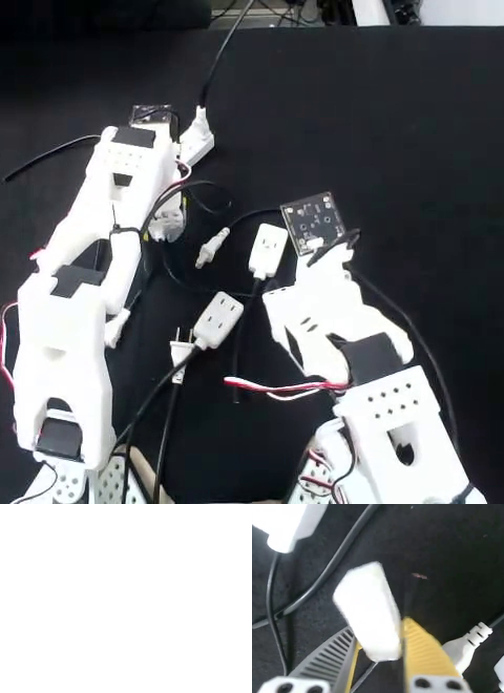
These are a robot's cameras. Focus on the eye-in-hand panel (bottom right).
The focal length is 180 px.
How far is it from the white block at (368,606) over to the spot at (342,637)? [metres] Just the number.
0.027

Does the camera see the spot at (280,542) from a shorter distance than the spot at (432,580)? Reply YES or NO.
YES.

Determine the distance from the spot at (280,542) to the spot at (432,580). [metres] Just the number.
0.077

camera to the spot at (491,679) longer than camera to the spot at (377,624)? Reply YES or NO.
YES.

Compare the spot at (342,637) with the spot at (437,675): which one is closer to the camera?
spot at (437,675)

Give me the range from the camera to the white block at (368,606). [metres] Just the number.
0.091

Quick one: depth of the spot at (382,577)? [metres] Just the number.
0.093

